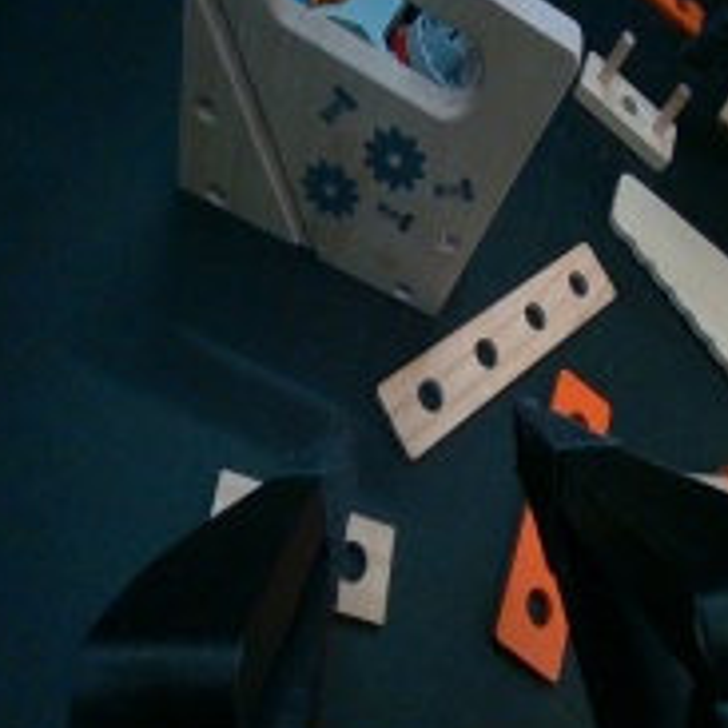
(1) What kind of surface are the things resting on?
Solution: They are resting on a plain, dark surface.
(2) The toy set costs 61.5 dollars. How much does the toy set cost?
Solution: 61.5 dollars
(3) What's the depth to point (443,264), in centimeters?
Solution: 22.3 cm.
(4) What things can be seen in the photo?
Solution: A wooden box, wooden and orange strips with holes, a toy saw blade, a piece with pegs, and black gripper fingers.
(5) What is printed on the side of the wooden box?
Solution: It has dark gear and screw shapes printed on it.
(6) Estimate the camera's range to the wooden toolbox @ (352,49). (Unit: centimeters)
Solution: 17.5 cm.
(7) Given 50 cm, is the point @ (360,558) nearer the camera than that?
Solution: Yes.
